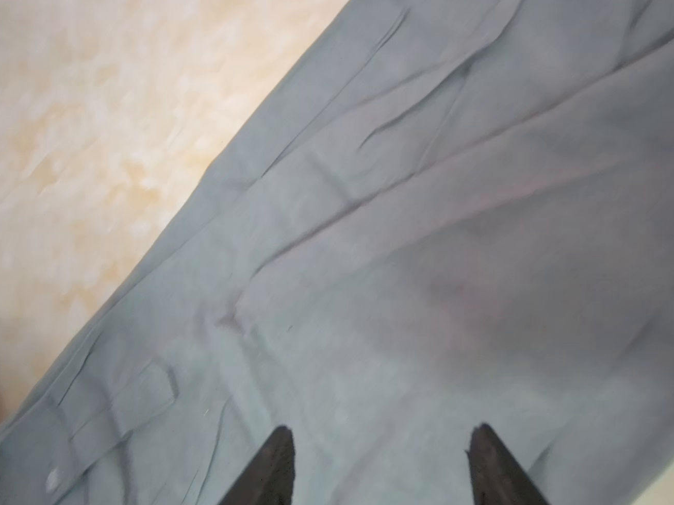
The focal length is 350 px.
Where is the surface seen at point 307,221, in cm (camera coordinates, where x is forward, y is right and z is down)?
(20.2, -1.6, -1.7)

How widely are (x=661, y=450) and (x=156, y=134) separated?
33.4 centimetres

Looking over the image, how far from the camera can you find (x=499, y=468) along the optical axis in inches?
2.81

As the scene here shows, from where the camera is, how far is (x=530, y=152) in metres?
0.148

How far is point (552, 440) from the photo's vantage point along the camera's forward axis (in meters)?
0.134

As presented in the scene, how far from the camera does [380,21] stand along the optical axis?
19.4 centimetres

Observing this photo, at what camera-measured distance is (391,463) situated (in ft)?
0.518

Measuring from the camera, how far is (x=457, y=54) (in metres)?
0.171

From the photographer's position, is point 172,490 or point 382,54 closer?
point 382,54

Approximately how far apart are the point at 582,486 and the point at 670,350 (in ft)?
0.202

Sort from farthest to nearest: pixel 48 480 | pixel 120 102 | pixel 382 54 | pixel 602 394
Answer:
pixel 120 102, pixel 48 480, pixel 382 54, pixel 602 394

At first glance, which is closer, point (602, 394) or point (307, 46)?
point (602, 394)

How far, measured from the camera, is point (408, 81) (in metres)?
0.183

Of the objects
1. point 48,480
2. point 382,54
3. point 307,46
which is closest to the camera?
point 382,54

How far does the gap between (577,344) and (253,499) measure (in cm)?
13.0

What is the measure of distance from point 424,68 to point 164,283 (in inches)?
8.01

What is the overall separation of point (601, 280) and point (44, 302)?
1.281ft

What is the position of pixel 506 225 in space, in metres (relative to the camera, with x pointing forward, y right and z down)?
(0.151, 0.079, -0.011)

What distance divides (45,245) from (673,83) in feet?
1.415

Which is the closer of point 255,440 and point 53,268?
point 255,440

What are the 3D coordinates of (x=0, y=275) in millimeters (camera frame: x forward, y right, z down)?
(348, -295, 18)

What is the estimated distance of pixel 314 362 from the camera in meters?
0.182

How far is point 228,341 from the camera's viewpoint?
210 millimetres
